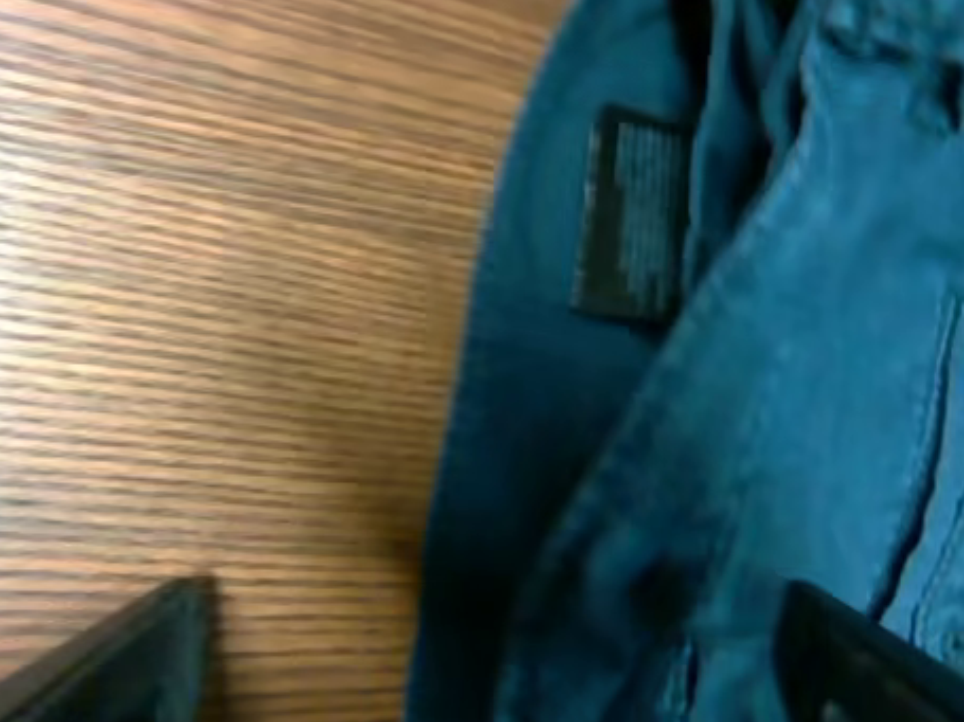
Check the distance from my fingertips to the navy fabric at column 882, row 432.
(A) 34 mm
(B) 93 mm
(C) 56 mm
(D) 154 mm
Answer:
B
